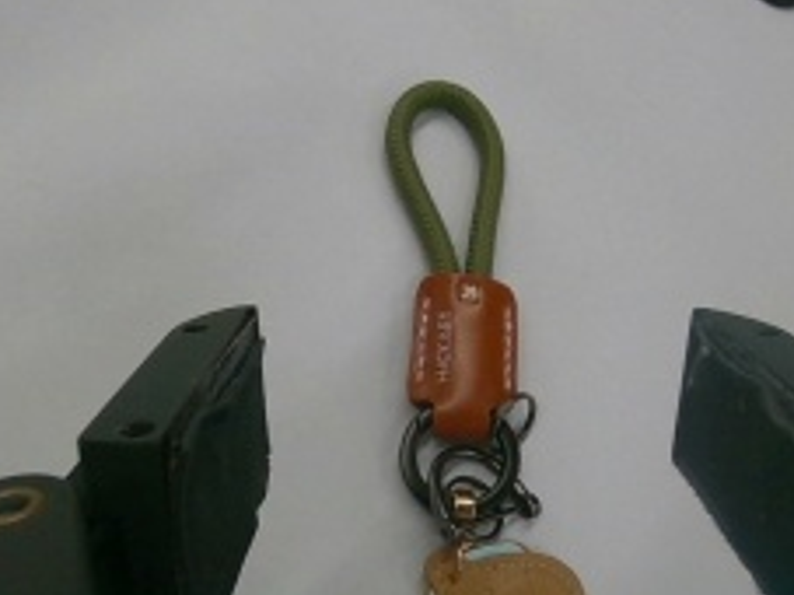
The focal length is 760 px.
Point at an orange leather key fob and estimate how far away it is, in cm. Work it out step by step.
Position in the image: (466, 330)
Endpoints: (463, 274), (463, 442)
Size in the image = 442 - 274 = 168 px
True size: about 4.1 cm
Depth = focal length * true size / size in the image = 760 * 4.1 / 168 = 18.5 cm
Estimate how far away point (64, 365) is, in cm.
17.6
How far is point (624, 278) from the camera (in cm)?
20.7
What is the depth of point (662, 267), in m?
0.21
